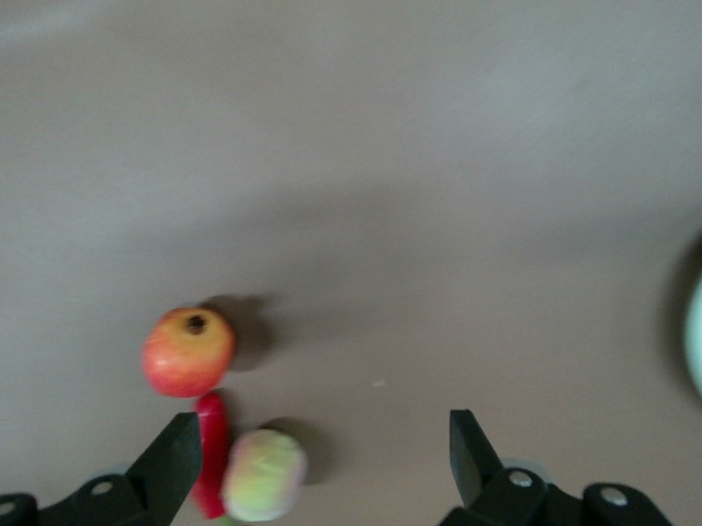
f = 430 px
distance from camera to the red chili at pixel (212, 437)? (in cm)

Approximately 41.5 centimeters

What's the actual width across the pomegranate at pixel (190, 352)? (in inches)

Approximately 3.0 inches

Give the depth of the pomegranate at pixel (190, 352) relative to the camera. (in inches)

Approximately 14.3 inches

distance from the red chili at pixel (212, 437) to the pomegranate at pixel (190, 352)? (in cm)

Approximately 10.8 centimeters

